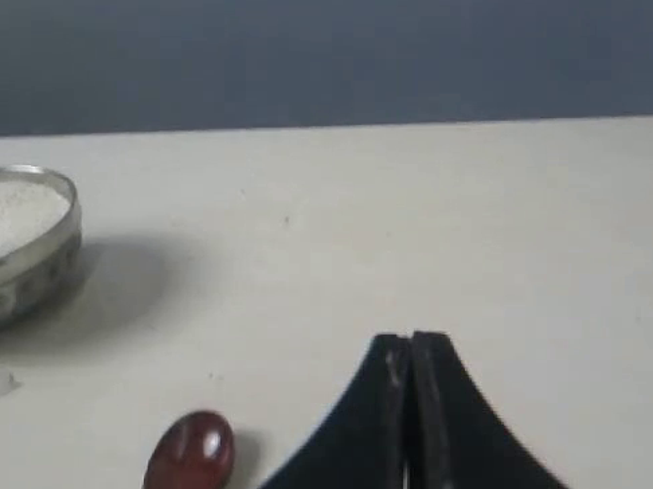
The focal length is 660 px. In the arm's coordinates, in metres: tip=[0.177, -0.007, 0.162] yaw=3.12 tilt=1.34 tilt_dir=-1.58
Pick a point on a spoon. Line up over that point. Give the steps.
Spoon: at (190, 469)
Where the gripper would land: below the image
Gap right in the image ≈ -0.109 m
Gap up in the image ≈ 0.110 m
Image right, in the arm's axes = (cos(yaw), sin(yaw)) = (cos(3.12), sin(3.12)) = (-1.000, 0.022)
Image up, in the arm's axes = (-sin(yaw), cos(yaw)) = (-0.022, -1.000)
Move = gap right × image right + gap up × image up = -0.109 × (-1.000, 0.022) + 0.110 × (-0.022, -1.000) = (0.107, -0.112) m
Target = tip + move = (0.177, -0.007) + (0.107, -0.112) = (0.284, -0.119) m
Length of the move = √(0.107² + (-0.112)²) = 0.155 m
Lined up before moving (within 0.02 m)? 0.155 ≥ 0.02, so no
